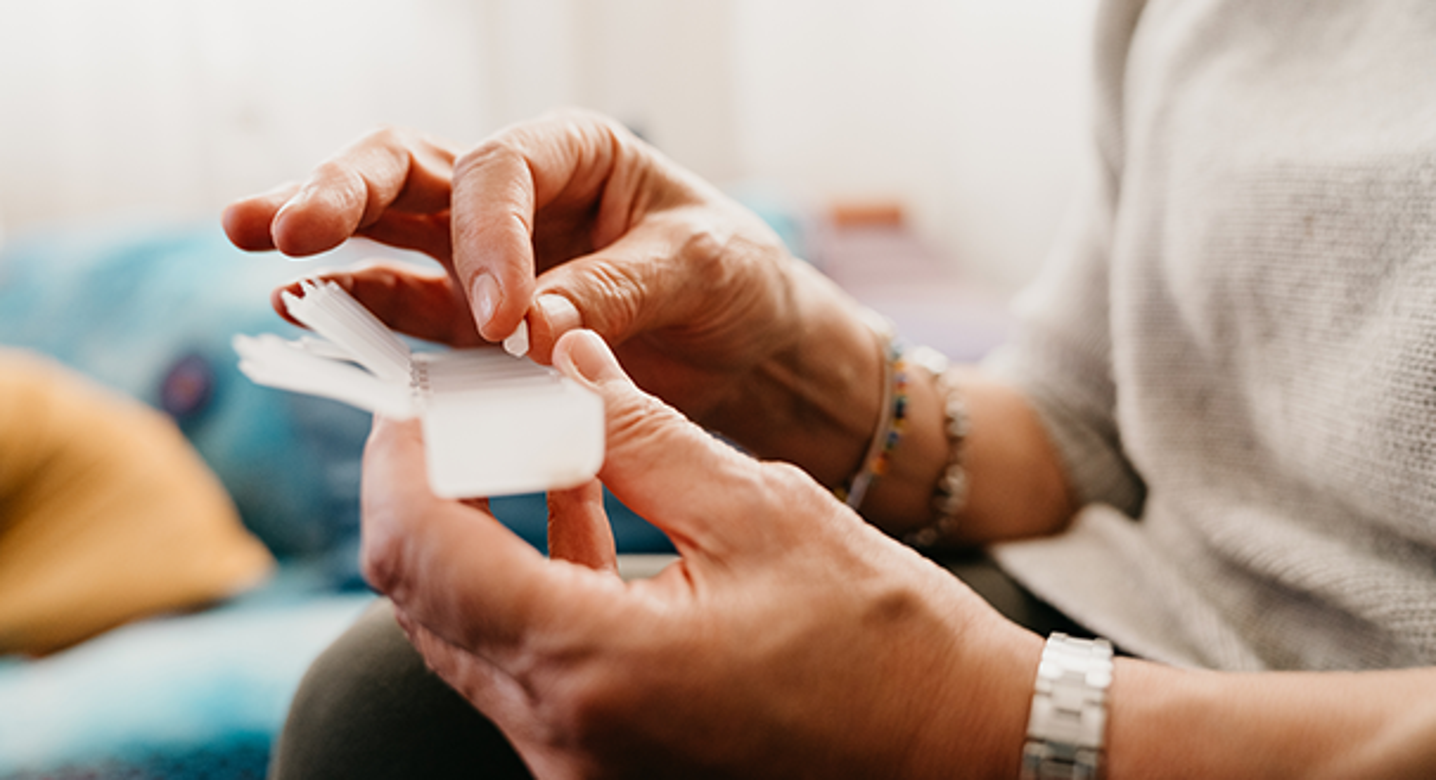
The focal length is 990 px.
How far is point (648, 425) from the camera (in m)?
0.159
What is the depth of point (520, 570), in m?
0.143
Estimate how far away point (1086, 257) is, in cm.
29.6
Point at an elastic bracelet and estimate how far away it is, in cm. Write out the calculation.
Pixel: (953, 465)
Endpoints: (944, 536), (946, 359)
Size in pixels = √((946 − 944)² + (536 − 359)²) = 177 px
True size ≈ 5.0 cm
Depth = focal length × true size ÷ size in pixels = 990 × 5.0 ÷ 177 = 28.0 cm
